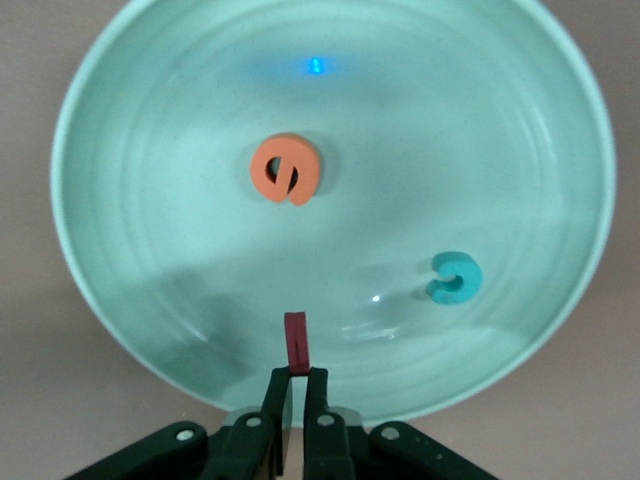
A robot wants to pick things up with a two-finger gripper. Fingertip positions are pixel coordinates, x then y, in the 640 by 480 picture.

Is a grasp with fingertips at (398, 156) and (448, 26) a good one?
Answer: No

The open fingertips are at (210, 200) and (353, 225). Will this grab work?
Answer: No

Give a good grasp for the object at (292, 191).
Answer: [[225, 142], [345, 189]]

